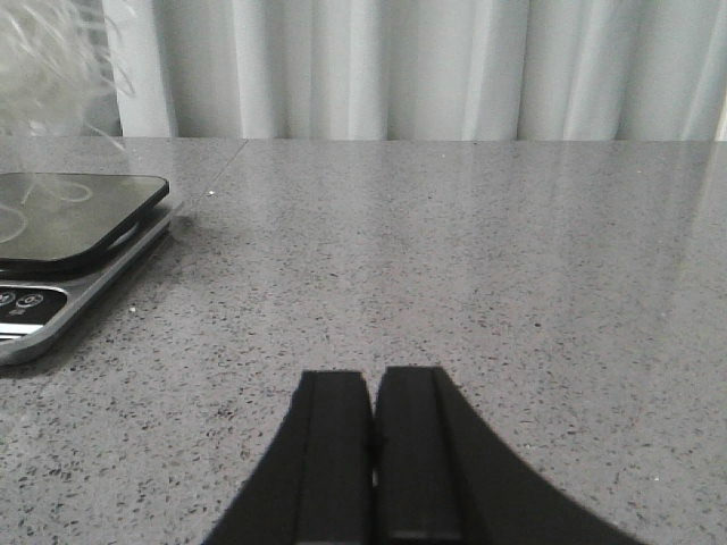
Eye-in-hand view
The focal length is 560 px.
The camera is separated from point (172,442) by 224 millimeters.
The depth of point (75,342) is 286 millimeters.
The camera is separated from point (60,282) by 296 millimeters.
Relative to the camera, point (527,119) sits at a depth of 704 millimeters.
